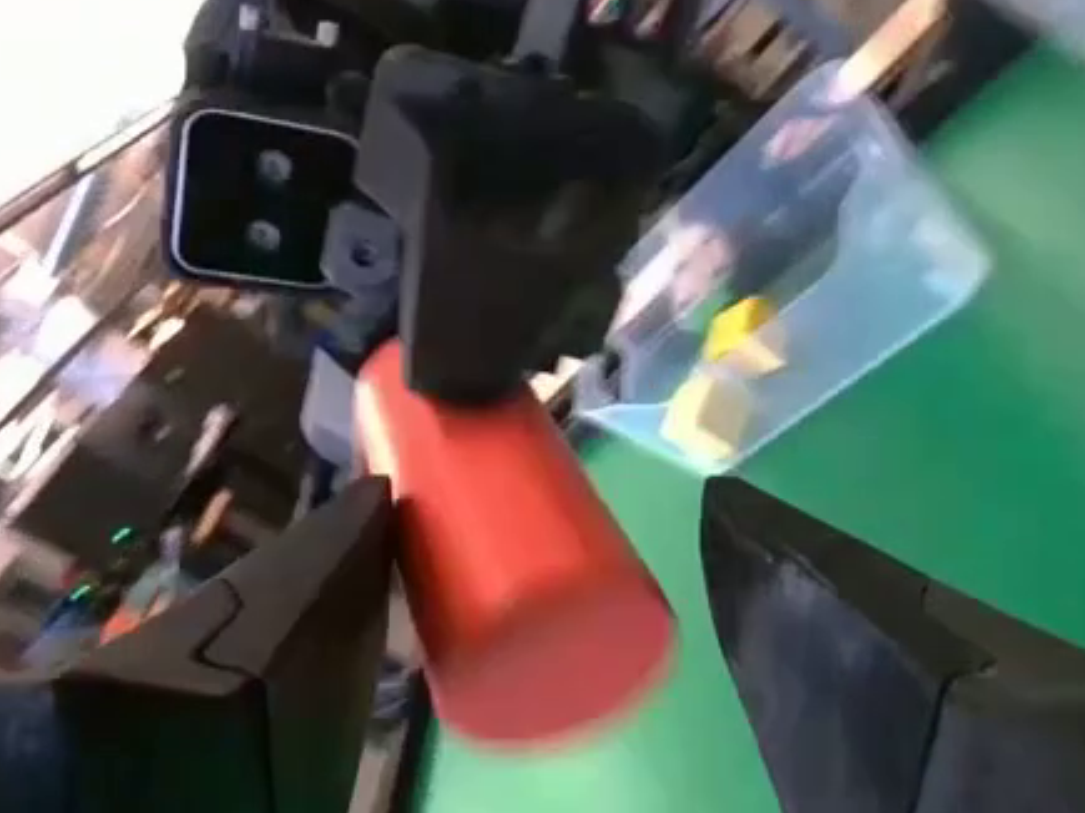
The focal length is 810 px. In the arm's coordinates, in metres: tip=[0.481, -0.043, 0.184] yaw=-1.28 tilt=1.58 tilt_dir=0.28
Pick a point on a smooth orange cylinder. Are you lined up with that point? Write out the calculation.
Smooth orange cylinder: pixel (542, 617)
Where the gripper would land if lowered straight down: (559, 516)
Offset right in the image ≈ -0.004 m
Offset up in the image ≈ -0.020 m
Image right, in the arm's axes = (cos(yaw), sin(yaw)) = (cos(-1.28), sin(-1.28)) = (0.287, -0.958)
Image up, in the arm's axes = (-sin(yaw), cos(yaw)) = (0.958, 0.287)
Move = offset right × image right + offset up × image up = -0.004 × (0.287, -0.958) + (-0.020) × (0.958, 0.287) = (-0.020, -0.002) m
New position = tip + move = (0.481, -0.043) + (-0.020, -0.002) = (0.461, -0.045) m
Distance to move = √((-0.020)² + (-0.002)²) = 0.02010 m
Lined up (within 0.02 m)? 0.02010 ≥ 0.02, so no
